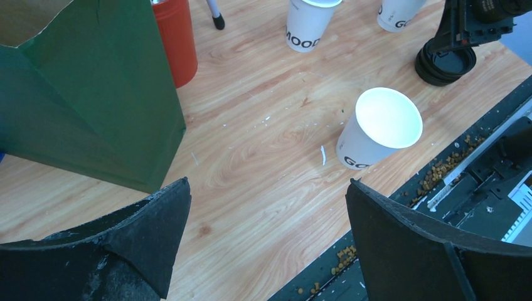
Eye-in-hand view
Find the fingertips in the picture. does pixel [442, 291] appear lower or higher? lower
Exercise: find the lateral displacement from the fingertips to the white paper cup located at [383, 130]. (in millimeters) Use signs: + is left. -141
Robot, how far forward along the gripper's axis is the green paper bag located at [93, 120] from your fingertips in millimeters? 57
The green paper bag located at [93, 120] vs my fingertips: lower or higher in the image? higher
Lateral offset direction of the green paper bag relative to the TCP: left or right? left
